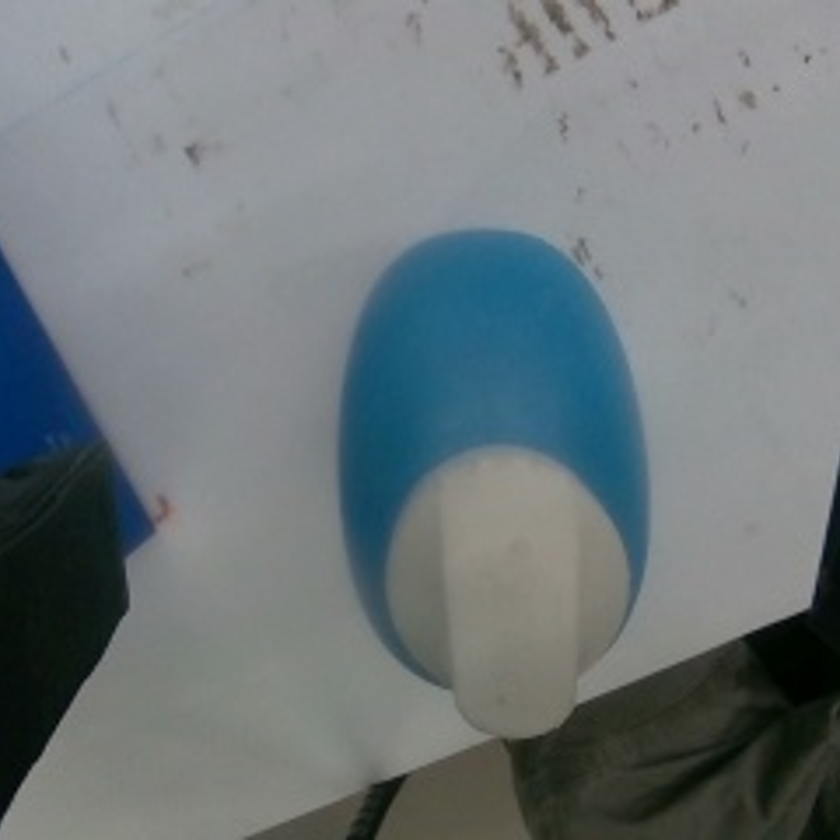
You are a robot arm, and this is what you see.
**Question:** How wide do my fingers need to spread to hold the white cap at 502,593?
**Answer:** 1.2 inches

